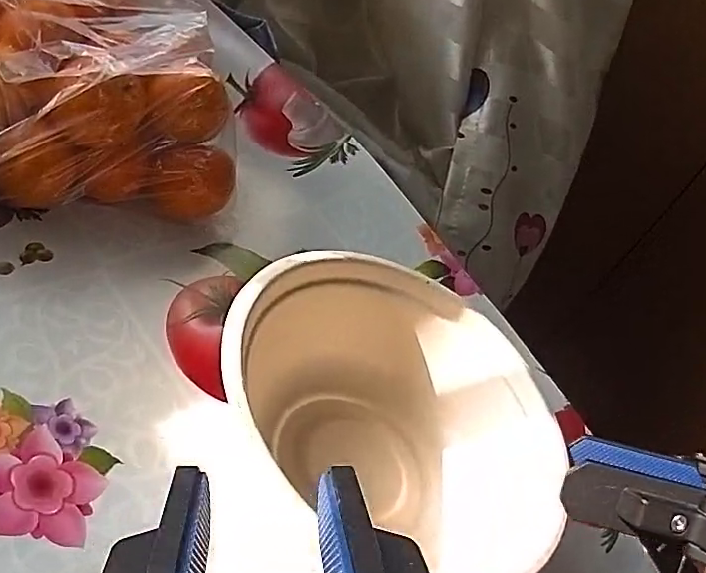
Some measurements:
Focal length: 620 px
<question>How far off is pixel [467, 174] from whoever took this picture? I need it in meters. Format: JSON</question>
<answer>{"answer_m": 0.516}</answer>
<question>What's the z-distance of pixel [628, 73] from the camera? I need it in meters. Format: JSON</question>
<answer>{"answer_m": 0.796}</answer>
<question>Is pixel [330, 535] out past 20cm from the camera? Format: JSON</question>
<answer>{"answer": false}</answer>
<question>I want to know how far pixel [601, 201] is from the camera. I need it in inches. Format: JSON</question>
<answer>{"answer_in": 34.0}</answer>
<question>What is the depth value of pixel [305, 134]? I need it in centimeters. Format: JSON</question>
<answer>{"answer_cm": 34.6}</answer>
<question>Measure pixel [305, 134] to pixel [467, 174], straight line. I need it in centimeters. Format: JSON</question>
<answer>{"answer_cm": 21.1}</answer>
